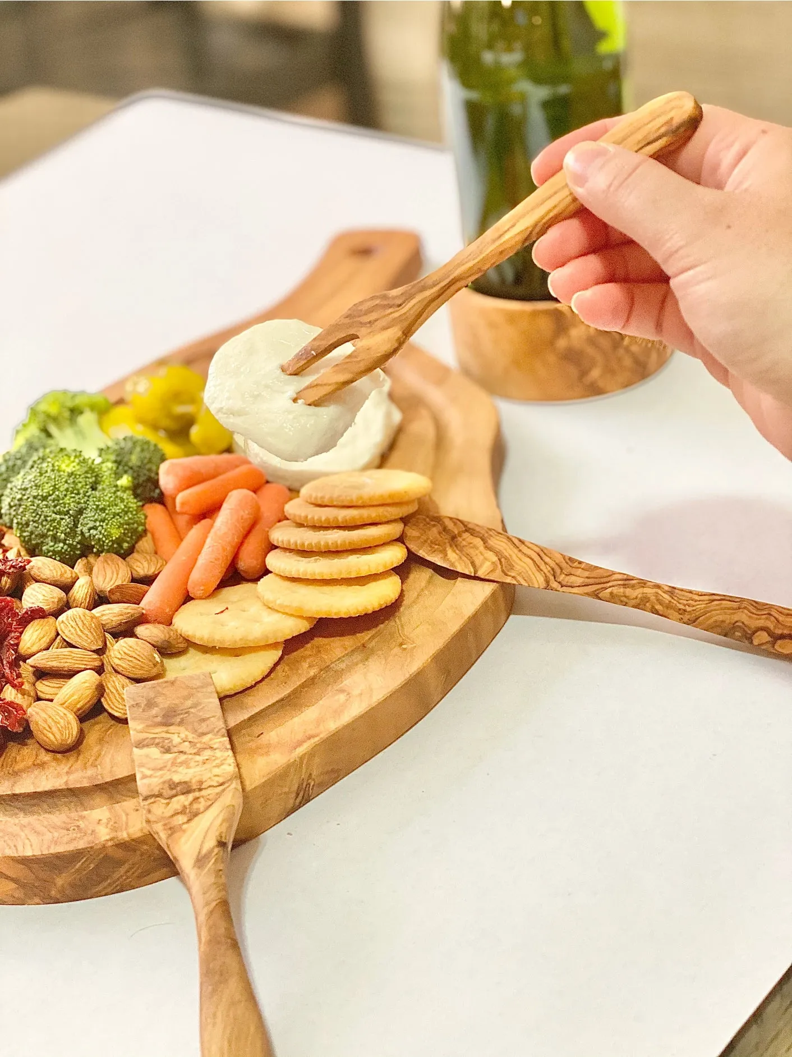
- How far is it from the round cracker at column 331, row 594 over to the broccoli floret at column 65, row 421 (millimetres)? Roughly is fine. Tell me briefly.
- 161 mm
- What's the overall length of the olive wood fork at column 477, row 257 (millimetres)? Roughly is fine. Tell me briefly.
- 163 mm, roughly.
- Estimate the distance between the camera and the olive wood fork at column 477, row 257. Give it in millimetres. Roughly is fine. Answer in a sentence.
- The olive wood fork at column 477, row 257 sits about 534 mm away.
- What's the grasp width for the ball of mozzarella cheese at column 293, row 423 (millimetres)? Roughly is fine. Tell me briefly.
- Something like 67 mm.
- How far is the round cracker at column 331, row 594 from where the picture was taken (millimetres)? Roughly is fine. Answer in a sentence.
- It's about 552 mm away.
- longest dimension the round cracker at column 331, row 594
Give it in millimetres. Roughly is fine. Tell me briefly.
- Looks like 47 mm.
